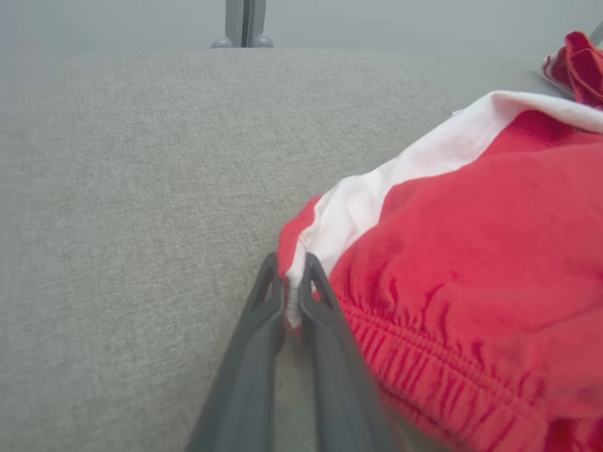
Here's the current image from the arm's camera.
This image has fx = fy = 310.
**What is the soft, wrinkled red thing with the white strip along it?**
It is a piece of cloth, possibly a garment.

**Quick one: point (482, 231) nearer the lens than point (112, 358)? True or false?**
false

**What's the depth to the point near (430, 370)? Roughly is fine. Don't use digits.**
nine centimetres

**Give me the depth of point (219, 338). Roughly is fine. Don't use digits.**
ten centimetres

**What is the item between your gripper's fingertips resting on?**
It is resting on a flat grey surface.

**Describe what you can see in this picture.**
A dark two-fingered gripper is at the edge of a piece of red and white fabric lying on a grey surface, with more red material in the top right corner.

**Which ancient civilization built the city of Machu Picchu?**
The Inca civilization built Machu Picchu.

